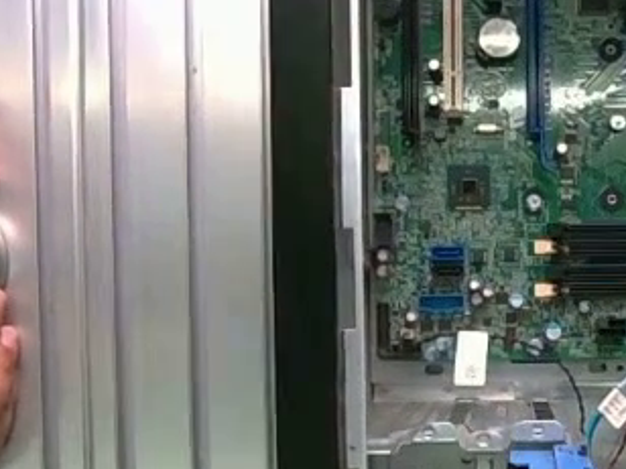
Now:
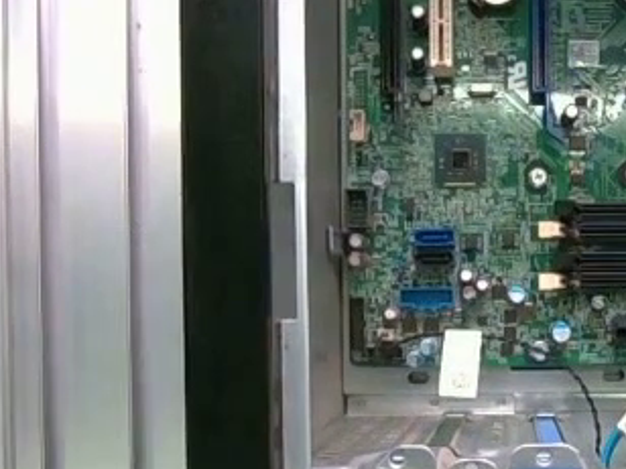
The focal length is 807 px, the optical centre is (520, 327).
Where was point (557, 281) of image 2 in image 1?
[550, 289]
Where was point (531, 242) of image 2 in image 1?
[528, 256]
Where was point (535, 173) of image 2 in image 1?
[531, 198]
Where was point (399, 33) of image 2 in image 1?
[418, 81]
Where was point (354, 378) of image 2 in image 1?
[380, 370]
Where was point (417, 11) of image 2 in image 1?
[433, 63]
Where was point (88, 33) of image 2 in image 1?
[152, 77]
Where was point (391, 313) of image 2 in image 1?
[411, 316]
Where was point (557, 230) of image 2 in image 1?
[550, 247]
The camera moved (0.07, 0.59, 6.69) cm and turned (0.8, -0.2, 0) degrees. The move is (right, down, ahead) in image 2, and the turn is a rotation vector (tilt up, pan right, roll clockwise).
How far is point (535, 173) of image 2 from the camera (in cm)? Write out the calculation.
Same point in image 1: (531, 198)
Lens distortion: small
Without the rotation = (531, 198) rotated by (-0.8, 0.2, 0) degrees = (534, 210)
Disparity in y = 210 - 173 = 37 px
Pixels from centre = 210 - 327 = -117 px
Depth = (focal length · move down - pixels from centre · move ahead) / disparity = (807 · 0.59 - (-117) · 6.69) / 37 = (476.13 - (-782.73)) / 37 = 1258.86 / 37 = 34.0 cm
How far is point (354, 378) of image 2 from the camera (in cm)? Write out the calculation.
Same point in image 1: (380, 370)
Lens distortion: small
Without the rotation = (380, 370) rotated by (-0.8, 0.2, 0) degrees = (383, 381)
Disparity in x = 383 - 354 = 29 px
Pixels from centre = 383 - 520 = -137 px
Depth = (focal length · move right - pixels from centre · move ahead) / disparity = (807 · 0.07 - (-137) · 6.69) / 29 = (56.49 - (-916.53)) / 29 = 973.02 / 29 = 33.6 cm
